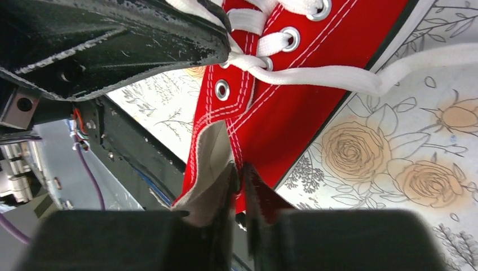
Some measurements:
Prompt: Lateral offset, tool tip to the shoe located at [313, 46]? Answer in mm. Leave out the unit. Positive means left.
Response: -30

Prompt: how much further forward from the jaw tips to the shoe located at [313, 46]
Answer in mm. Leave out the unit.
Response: 10

